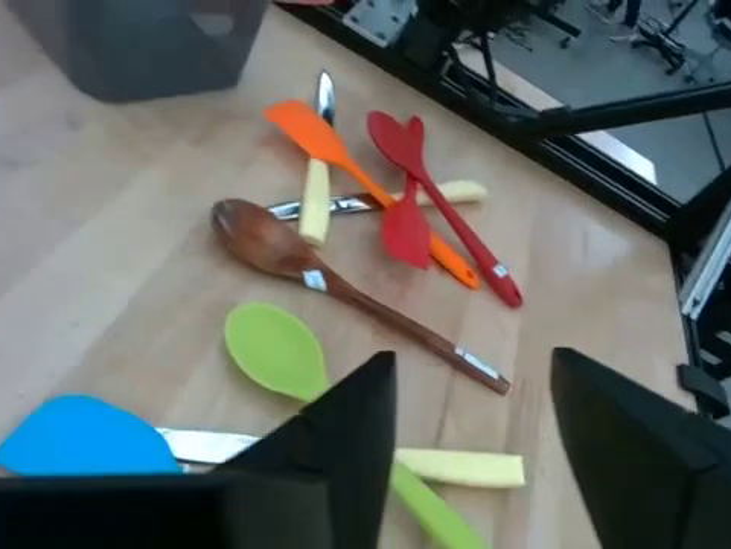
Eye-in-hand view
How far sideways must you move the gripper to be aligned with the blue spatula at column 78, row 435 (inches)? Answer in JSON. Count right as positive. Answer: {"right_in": -6.3}
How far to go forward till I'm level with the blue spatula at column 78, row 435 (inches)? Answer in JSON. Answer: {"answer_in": 3.1}
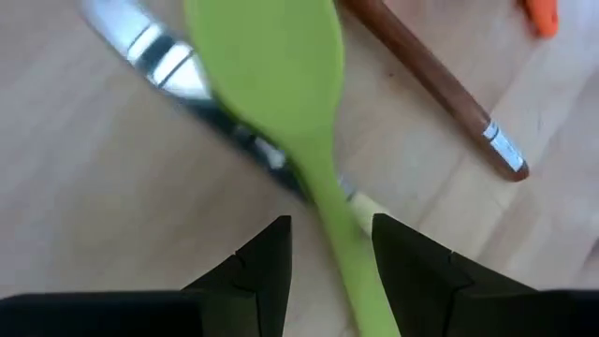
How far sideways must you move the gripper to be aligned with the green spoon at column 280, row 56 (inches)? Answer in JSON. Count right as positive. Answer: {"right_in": -0.7}
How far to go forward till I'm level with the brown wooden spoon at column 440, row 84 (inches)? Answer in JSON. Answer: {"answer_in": 1.2}
